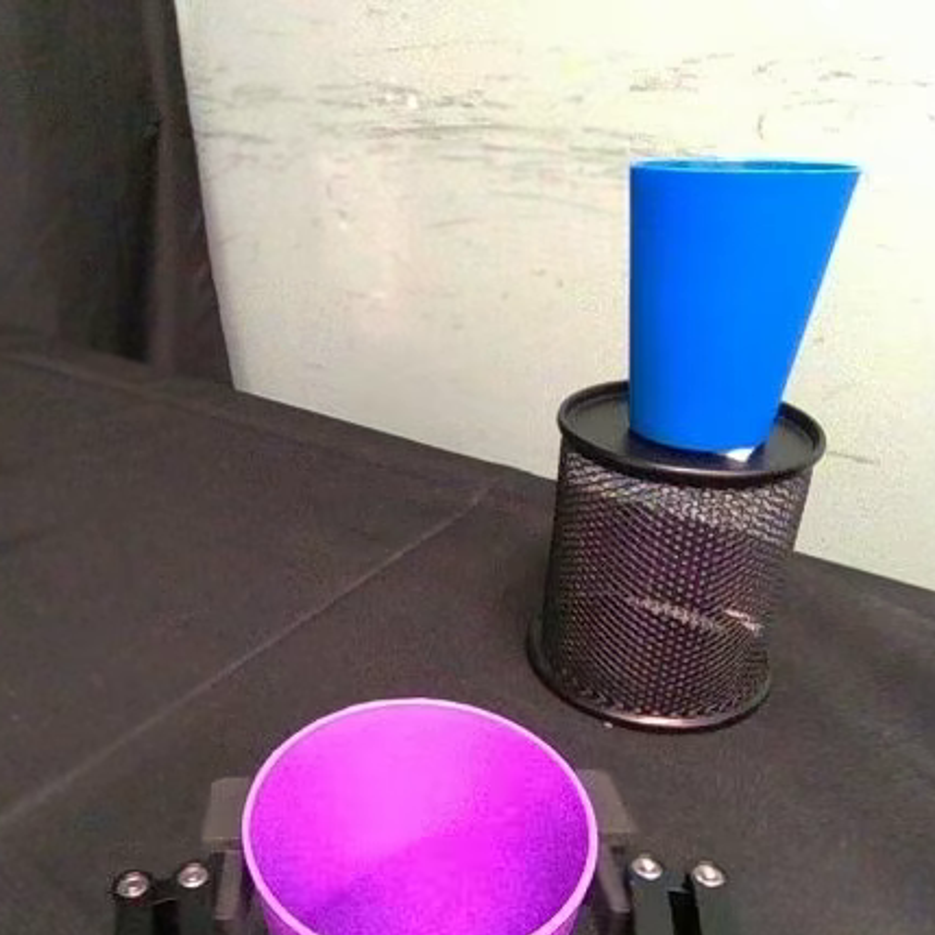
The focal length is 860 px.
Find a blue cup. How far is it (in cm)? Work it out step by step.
Pixel: (733, 295)
Edges: (628, 306), (813, 310)
Apparent span = sqrt((813 - 628)**2 + (310 - 306)**2) = 185 px
Real span ~ 5.1 cm
Distance = focal length * real span / apparent span = 860 * 5.1 / 185 = 23.7 cm
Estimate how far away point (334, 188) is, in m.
0.856
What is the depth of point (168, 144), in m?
0.903
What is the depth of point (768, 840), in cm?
25.0
